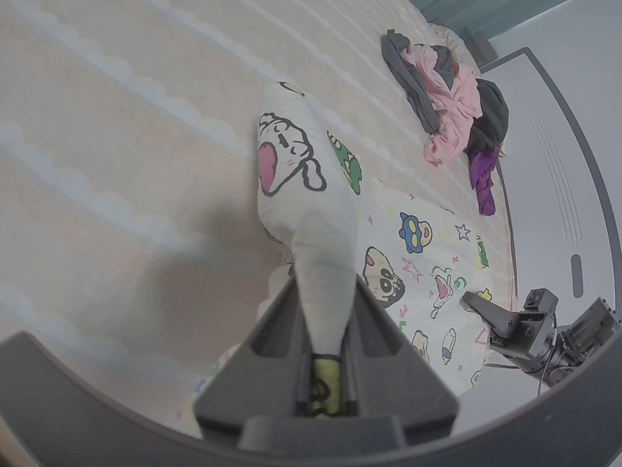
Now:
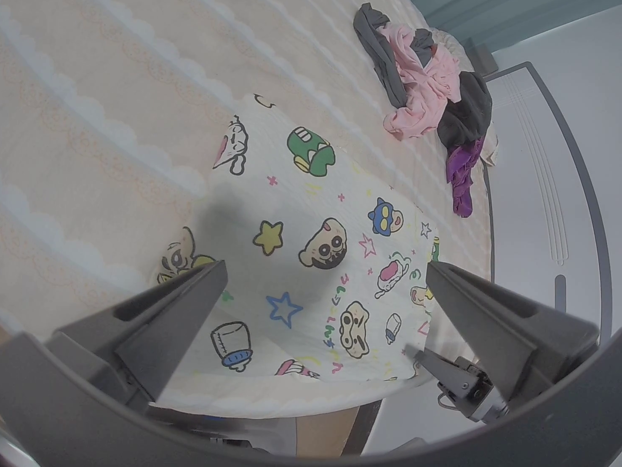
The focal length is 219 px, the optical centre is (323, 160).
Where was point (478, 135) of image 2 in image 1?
[497, 143]
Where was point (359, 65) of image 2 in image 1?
[398, 102]
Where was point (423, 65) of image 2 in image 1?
[449, 88]
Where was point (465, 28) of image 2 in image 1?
[461, 17]
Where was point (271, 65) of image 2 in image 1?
[343, 136]
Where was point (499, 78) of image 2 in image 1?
[499, 66]
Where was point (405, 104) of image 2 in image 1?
[438, 130]
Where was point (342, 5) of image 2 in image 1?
[368, 35]
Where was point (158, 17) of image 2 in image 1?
[230, 110]
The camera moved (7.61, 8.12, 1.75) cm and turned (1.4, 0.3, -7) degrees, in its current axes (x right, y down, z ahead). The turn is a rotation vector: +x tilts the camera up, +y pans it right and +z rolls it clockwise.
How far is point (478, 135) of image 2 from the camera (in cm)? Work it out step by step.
Match in image 1: (497, 143)
Lens distortion: too large to triangulate
Estimated depth ≈ 45.1 cm
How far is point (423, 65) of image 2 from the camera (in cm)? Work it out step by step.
Match in image 1: (449, 88)
Lens distortion: too large to triangulate
Estimated depth ≈ 38.8 cm
